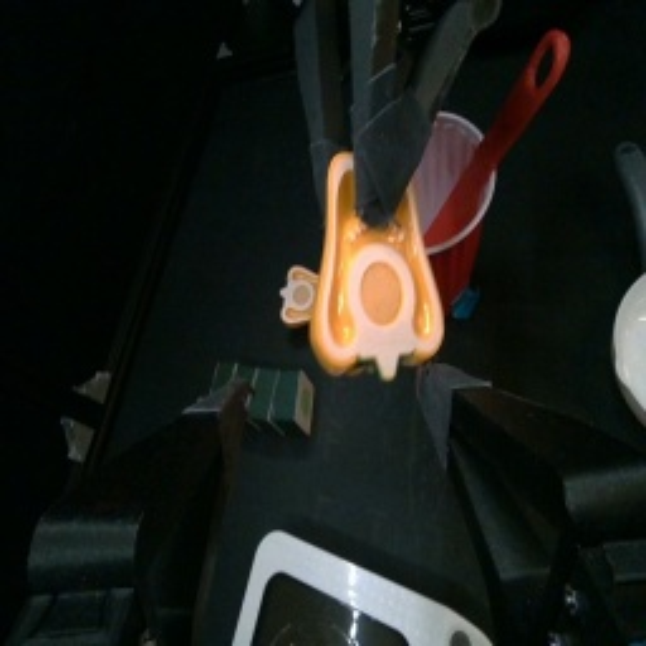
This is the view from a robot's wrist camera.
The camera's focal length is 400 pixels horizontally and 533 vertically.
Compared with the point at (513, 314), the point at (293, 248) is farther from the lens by 10 cm.
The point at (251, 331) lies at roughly 42 cm from the camera.
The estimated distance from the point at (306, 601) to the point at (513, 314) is 25 cm.
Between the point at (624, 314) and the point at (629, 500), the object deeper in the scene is the point at (624, 314).
